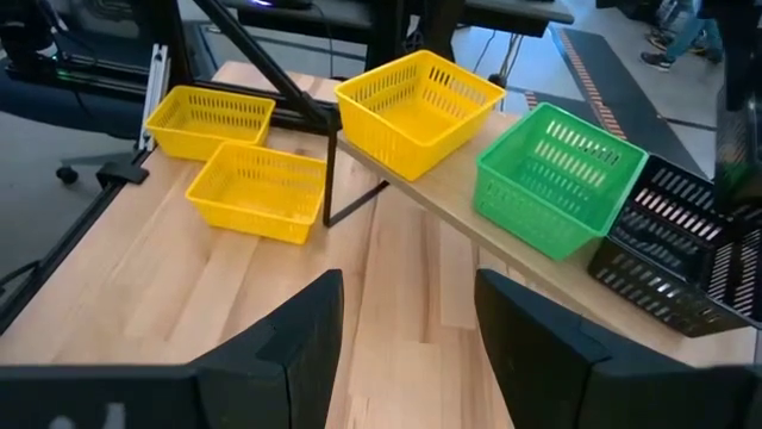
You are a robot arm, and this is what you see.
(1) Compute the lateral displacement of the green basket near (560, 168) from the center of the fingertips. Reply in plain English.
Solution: Roughly 0.186 m right.
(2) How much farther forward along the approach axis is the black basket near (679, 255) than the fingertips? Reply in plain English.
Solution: About 0.250 m, forward only.
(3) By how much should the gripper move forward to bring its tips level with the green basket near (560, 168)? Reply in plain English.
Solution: Around 0.308 m to go.
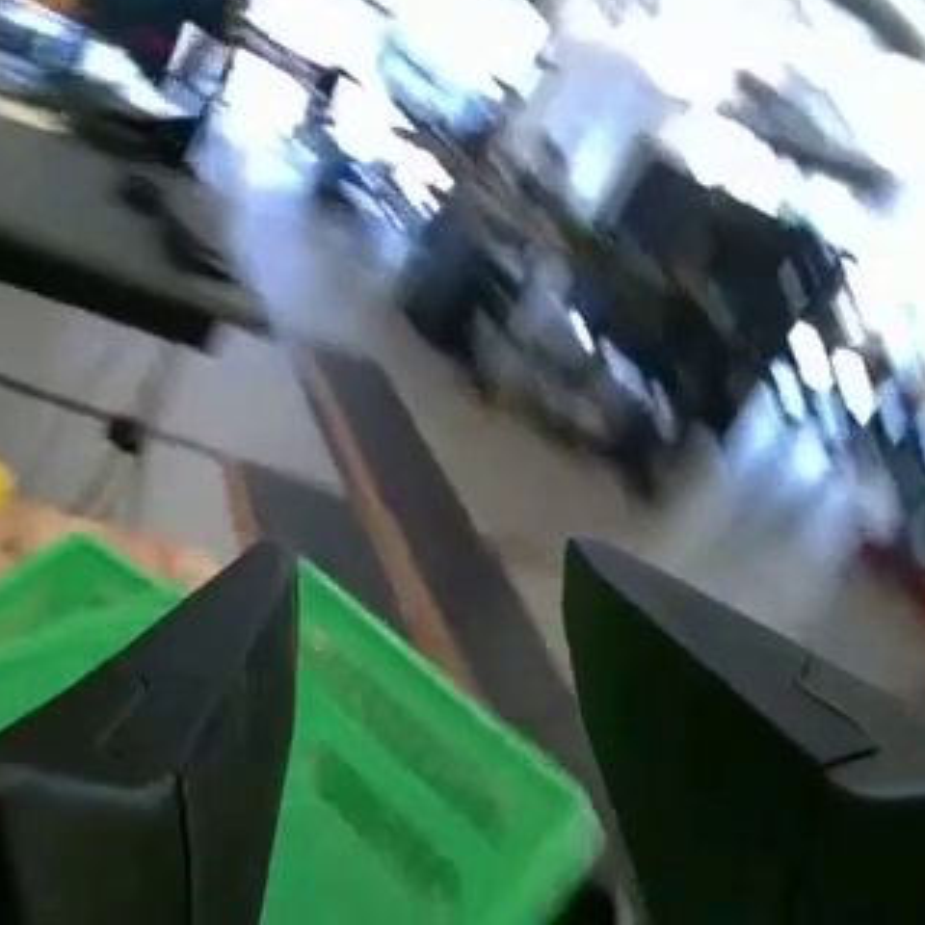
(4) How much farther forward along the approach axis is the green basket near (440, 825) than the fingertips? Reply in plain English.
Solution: About 0.156 m, forward only.
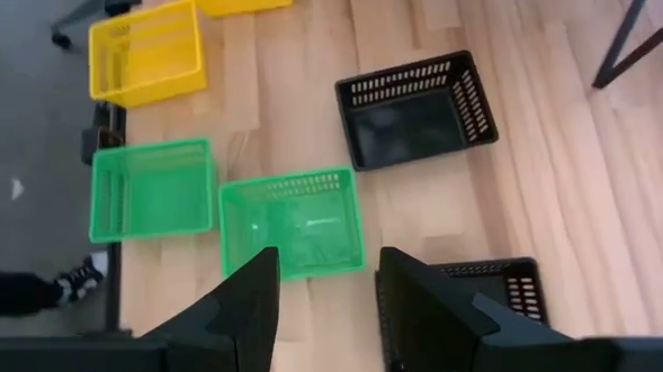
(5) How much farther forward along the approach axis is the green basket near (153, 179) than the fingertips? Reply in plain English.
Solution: About 0.367 m, forward only.
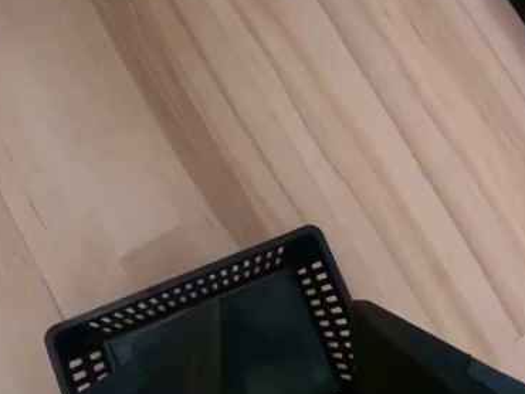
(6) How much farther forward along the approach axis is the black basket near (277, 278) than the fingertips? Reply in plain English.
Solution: About 0.173 m, forward only.
